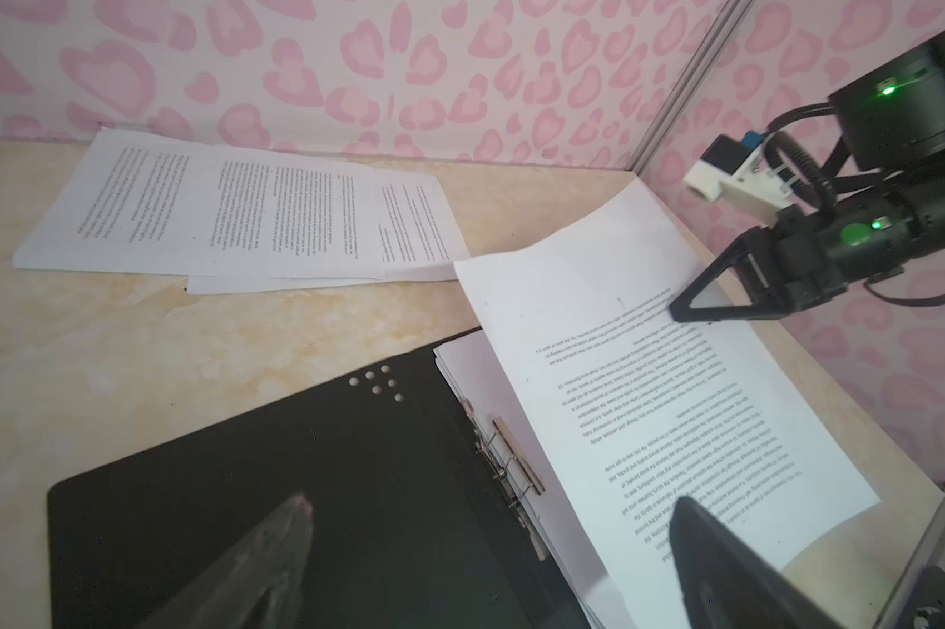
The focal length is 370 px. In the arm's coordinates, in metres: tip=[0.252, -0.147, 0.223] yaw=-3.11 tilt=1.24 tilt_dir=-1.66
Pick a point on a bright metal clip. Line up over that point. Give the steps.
Bright metal clip: pixel (516, 462)
Going straight down, the gripper lands at: (379, 622)
Error right in the picture ≈ 0.095 m
Error up in the picture ≈ 0.101 m
Picture right, in the arm's axes = (cos(yaw), sin(yaw)) = (cos(-3.11), sin(-3.11)) = (-1.000, -0.032)
Picture up, in the arm's axes = (-sin(yaw), cos(yaw)) = (0.032, -1.000)
Move = error right * picture right + error up * picture up = 0.095 * (-1.000, -0.032) + 0.101 * (0.032, -1.000) = (-0.092, -0.104) m
Goal = tip + move = (0.252, -0.147) + (-0.092, -0.104) = (0.160, -0.251) m
Length of the move = sqrt((-0.092)^2 + (-0.104)^2) = 0.139 m
Lined up already (within 0.02 m)? 0.139 >= 0.02, so no
